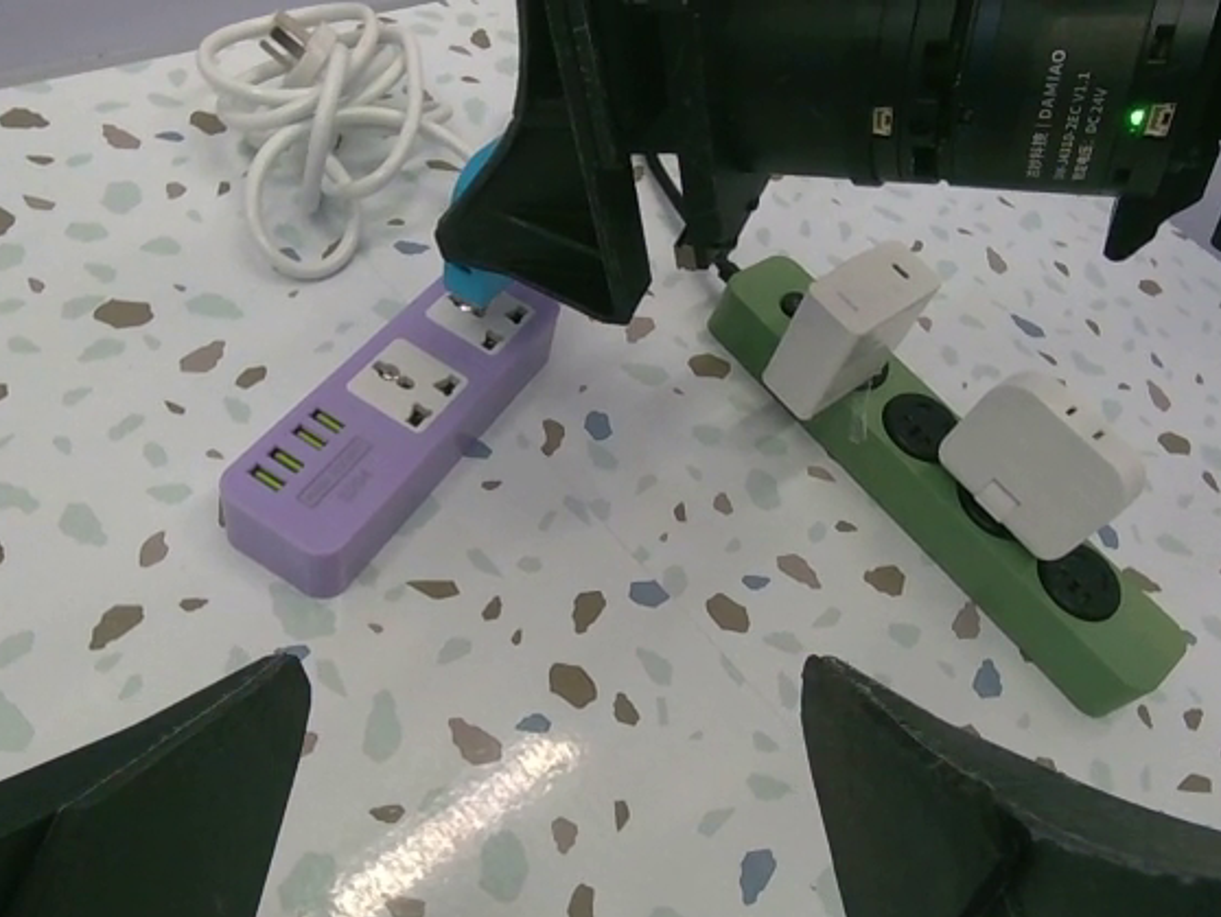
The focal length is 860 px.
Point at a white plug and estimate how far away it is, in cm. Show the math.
Position in the image: (1038, 458)
Edges: (982, 400), (1106, 524)
Size in the image = √((1106 − 982)² + (524 − 400)²) = 175 px
Actual size ≈ 6.3 cm
Distance from the camera = focal length × actual size ÷ size in the image = 860 × 6.3 ÷ 175 = 31.0 cm
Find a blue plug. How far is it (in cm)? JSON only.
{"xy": [475, 289], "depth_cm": 31.0}
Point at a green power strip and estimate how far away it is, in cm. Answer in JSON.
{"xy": [1101, 640], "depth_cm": 33.5}
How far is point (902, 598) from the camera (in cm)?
35.9
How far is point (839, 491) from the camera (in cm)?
38.1
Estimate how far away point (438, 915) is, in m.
0.26
